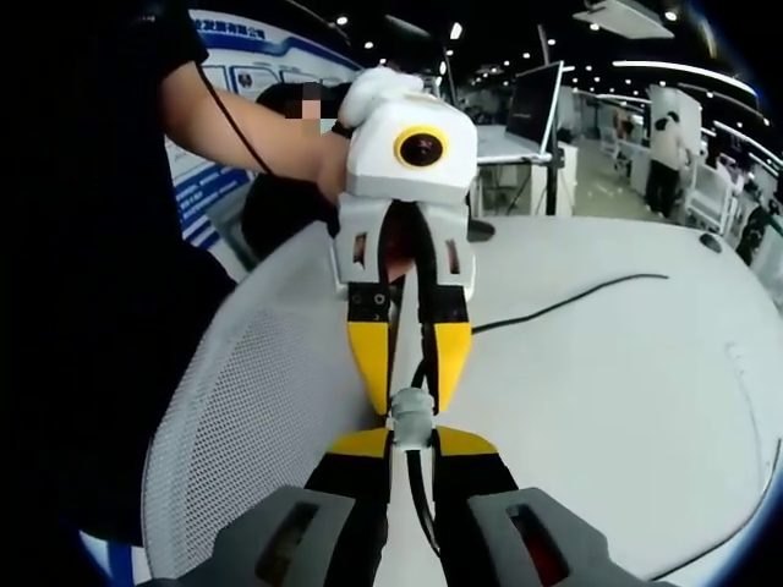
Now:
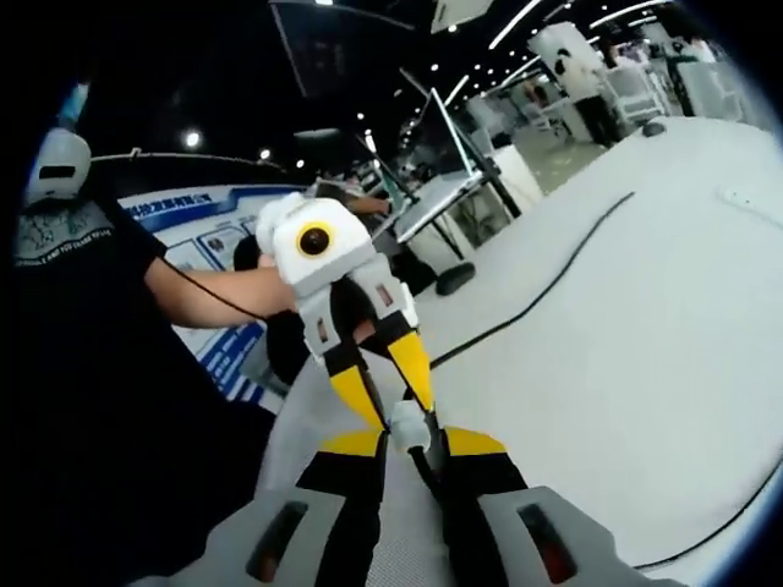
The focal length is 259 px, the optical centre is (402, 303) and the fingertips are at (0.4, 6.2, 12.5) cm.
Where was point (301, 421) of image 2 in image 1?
[262, 302]
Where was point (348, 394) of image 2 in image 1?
[362, 348]
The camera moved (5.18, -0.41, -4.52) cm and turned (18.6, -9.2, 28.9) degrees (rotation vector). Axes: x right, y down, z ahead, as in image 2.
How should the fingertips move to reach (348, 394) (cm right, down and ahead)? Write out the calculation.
In image 1: (362, 348)
Lens distortion: small
Without the rotation = (362, 348) rotated by (-18.6, 9.2, -28.9) degrees = (453, 445)
Parallax in x = 453 - 348 = 105 px
Pixels from centre = 453 - 402 = 51 px
Depth = (focal length * move right - pixels from centre * move ahead) / parallax = (259 * 5.18 - 51 * (-4.52)) / 105 = (1341.62 - (-230.52)) / 105 = 1572.14 / 105 = 15.0 cm
Right of the camera ~ -3.4 cm
Down from the camera ~ 5.6 cm
From the fingertips = (right, down, depth) - fingertips = (-3.4, 5.6, 15.0) - (0.4, 6.2, 12.5) = (-3.8, -0.6, 2.5) cm
Would closing now pinch that exact spot? no
